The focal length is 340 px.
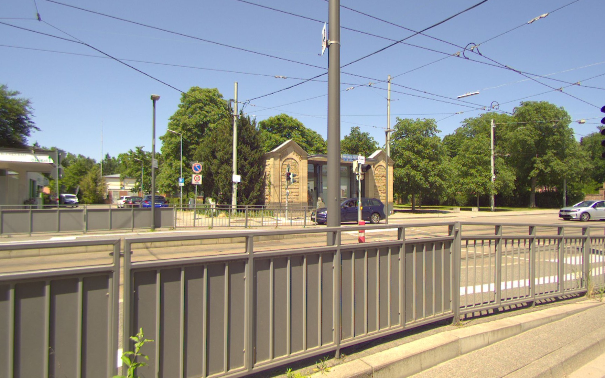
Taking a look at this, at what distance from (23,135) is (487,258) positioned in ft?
107

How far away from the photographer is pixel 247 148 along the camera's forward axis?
23.7m

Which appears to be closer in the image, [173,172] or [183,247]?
[183,247]

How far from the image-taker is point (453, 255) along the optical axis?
8553 millimetres

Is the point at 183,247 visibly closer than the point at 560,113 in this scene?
Yes

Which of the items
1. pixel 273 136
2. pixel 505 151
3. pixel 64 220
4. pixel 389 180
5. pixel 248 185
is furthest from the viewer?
pixel 505 151

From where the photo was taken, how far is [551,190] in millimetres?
50643

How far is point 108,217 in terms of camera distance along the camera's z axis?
1141cm

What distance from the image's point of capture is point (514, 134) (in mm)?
44845

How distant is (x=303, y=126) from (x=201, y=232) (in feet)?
122

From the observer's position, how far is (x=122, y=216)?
1164 cm

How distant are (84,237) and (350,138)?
34.9 m

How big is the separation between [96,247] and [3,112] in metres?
24.1

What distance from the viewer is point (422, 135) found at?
3323cm

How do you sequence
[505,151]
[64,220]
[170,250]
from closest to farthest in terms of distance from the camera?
1. [170,250]
2. [64,220]
3. [505,151]

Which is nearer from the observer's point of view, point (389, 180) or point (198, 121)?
point (389, 180)

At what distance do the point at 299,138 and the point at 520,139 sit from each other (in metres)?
28.6

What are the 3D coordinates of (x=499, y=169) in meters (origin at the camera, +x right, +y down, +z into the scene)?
(22.50, -2.13, 39.23)

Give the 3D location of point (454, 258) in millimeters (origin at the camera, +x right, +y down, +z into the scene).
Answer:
(3577, 1578, 8067)

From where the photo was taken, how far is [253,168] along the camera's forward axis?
23942 mm

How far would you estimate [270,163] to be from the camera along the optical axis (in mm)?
23991

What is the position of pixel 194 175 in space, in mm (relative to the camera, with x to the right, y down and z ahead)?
(-6889, -835, 21373)

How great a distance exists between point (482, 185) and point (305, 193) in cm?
2317
